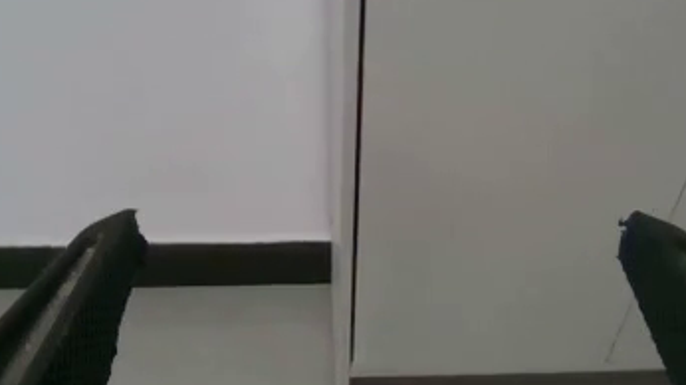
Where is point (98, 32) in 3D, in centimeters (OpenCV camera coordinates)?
(-24.8, -15.9, 66.7)

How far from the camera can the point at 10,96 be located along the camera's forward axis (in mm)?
697

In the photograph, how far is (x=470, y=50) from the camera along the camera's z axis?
0.413 m

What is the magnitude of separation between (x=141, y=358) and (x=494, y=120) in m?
0.519

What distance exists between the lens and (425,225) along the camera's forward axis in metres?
0.488

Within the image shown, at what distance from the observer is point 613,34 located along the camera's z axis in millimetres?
415

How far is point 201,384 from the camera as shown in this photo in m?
0.724

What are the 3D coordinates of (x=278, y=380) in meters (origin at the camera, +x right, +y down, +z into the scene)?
(-0.076, 0.217, 0.730)

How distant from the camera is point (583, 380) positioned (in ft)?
2.327

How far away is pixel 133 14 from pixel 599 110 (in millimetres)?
453

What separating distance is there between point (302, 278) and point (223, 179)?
0.568 feet

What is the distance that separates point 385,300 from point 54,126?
431 millimetres

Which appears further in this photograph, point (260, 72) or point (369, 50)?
point (260, 72)

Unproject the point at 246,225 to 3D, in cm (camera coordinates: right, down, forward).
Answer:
(-12.1, 4.2, 80.6)

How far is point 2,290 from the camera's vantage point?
819mm

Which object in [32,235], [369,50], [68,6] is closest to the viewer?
[369,50]

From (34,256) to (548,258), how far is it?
617 mm

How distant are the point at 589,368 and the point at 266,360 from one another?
0.358m

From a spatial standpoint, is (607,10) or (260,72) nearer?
(607,10)

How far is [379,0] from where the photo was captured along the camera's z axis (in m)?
0.389

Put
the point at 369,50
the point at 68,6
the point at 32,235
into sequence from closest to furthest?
1. the point at 369,50
2. the point at 68,6
3. the point at 32,235

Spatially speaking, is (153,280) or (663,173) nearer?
(663,173)

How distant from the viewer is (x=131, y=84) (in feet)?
2.291
